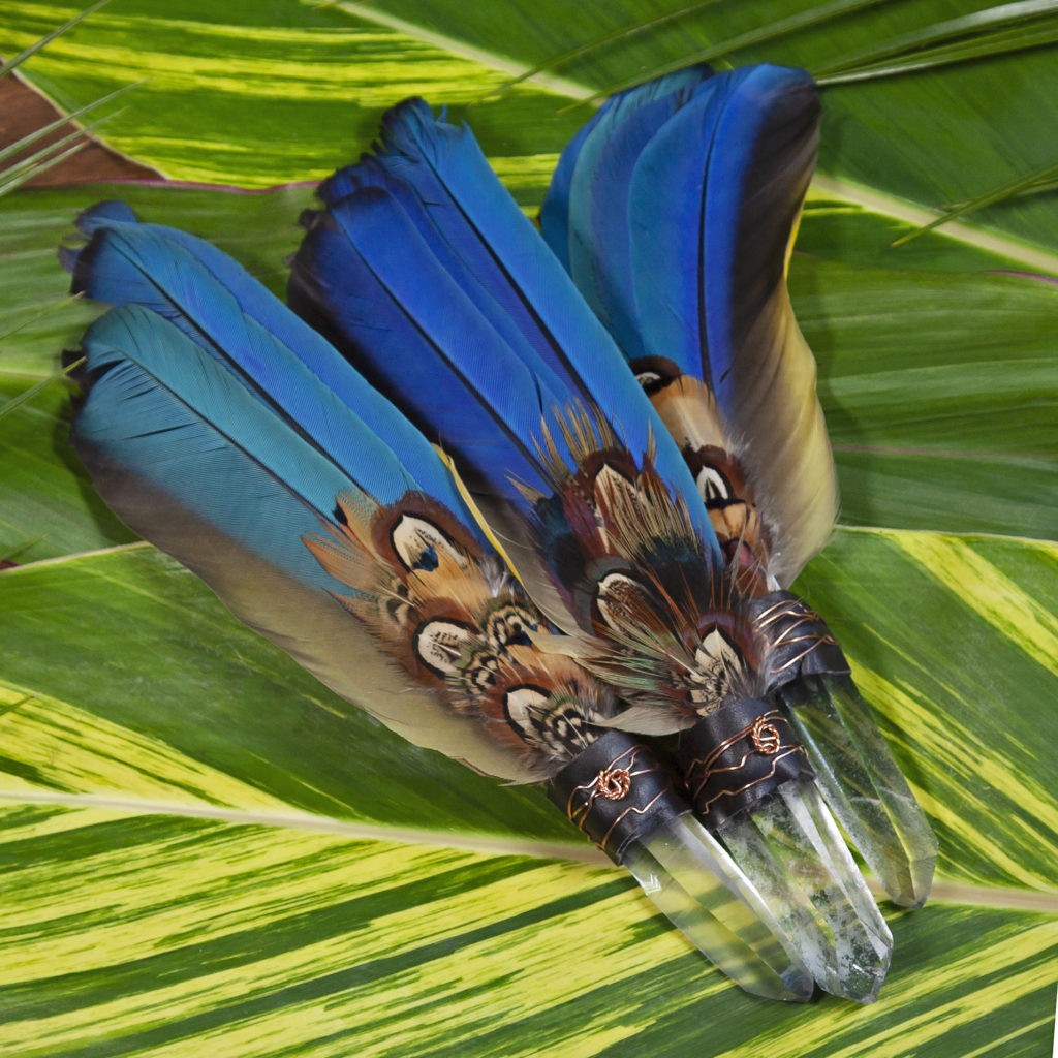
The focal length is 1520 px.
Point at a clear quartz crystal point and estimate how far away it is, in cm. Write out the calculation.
Pixel: (676, 863)
Edge pixels: (581, 750), (801, 1000)
Apparent span = √((801 - 581)² + (1000 - 750)²) = 333 px
Physical span ≈ 6.8 cm
Distance = focal length · physical span / apparent span = 1520 · 6.8 / 333 = 31.0 cm
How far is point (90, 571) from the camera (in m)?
0.338
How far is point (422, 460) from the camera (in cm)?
31.5
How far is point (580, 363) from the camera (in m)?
0.319
